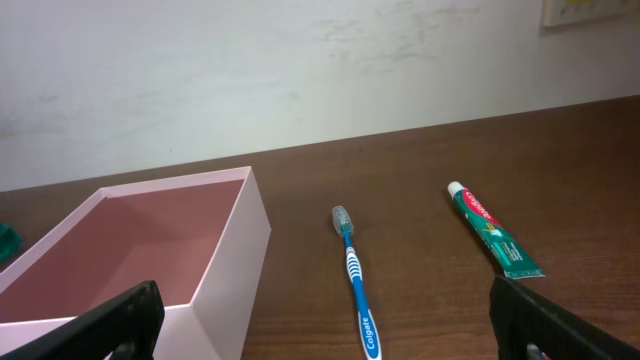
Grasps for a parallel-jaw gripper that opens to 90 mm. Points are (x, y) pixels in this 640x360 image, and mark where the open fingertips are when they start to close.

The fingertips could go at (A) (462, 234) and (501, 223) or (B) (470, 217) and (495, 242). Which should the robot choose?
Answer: A

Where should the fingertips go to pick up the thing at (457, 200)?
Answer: [[459, 237], [503, 220]]

